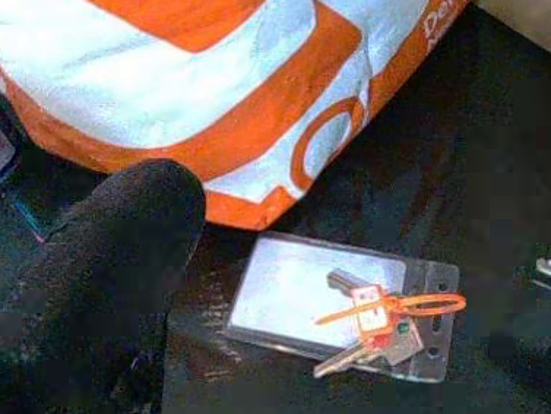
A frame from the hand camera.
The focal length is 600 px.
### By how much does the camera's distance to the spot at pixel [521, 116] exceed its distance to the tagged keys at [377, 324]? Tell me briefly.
79 millimeters farther.

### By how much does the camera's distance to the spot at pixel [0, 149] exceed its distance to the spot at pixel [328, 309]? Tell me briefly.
72 millimeters farther.

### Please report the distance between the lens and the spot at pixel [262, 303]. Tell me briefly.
308 millimeters from the camera.

